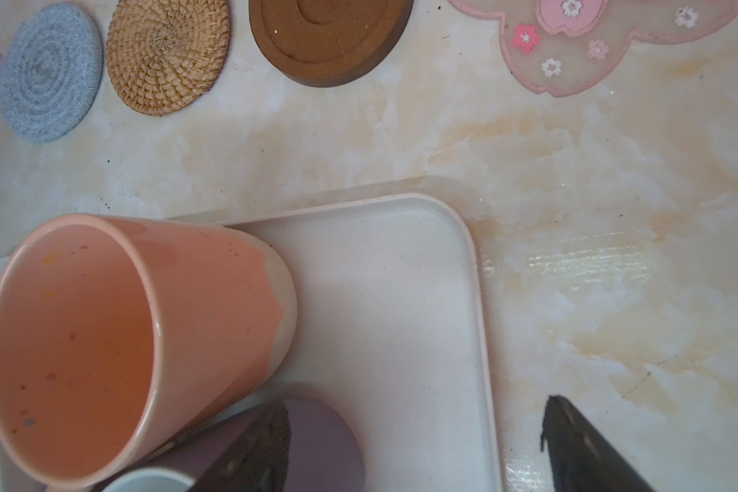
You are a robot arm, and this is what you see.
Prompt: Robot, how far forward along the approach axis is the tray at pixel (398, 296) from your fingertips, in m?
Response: 0.095 m

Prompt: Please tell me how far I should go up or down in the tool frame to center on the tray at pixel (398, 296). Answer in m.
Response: down by 0.034 m

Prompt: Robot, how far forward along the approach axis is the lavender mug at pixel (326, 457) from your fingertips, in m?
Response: 0.038 m

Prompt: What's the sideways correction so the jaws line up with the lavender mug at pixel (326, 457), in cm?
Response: left by 4.0 cm

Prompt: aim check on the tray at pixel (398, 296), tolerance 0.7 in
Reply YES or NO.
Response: NO

